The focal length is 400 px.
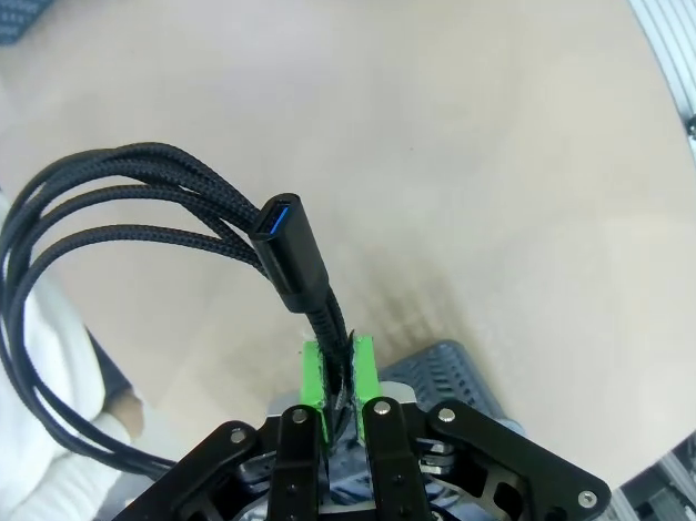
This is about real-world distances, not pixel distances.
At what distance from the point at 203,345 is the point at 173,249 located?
0.09 metres

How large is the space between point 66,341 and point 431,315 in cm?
34.9

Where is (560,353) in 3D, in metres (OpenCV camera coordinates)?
(0.203, 0.088, 0.342)

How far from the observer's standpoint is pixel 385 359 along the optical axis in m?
0.34

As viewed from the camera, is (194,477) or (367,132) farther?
(367,132)

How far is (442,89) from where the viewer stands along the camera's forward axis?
0.28 m

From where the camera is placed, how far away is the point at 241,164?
29.6 centimetres

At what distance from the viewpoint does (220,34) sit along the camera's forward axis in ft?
0.87

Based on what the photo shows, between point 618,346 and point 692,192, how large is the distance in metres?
0.18

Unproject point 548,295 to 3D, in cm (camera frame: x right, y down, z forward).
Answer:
(17.7, 3.0, 32.5)

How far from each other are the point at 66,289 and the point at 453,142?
37.9 centimetres

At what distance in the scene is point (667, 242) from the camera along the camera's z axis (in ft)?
1.01

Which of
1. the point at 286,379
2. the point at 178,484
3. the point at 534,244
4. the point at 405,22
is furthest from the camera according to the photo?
the point at 286,379

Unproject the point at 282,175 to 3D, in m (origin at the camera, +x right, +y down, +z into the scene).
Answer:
(-0.050, -0.064, 0.299)

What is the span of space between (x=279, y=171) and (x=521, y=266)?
211mm

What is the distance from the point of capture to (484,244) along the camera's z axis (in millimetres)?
312

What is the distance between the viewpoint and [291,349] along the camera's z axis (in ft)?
1.12

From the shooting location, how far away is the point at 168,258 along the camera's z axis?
320 mm

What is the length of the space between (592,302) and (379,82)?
0.27 meters

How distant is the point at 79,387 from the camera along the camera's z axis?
33.1 cm

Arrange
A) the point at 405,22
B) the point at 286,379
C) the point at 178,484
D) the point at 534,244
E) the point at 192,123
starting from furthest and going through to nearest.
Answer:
1. the point at 286,379
2. the point at 534,244
3. the point at 192,123
4. the point at 405,22
5. the point at 178,484

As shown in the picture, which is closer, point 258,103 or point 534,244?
point 258,103

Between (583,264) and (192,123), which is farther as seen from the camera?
(583,264)
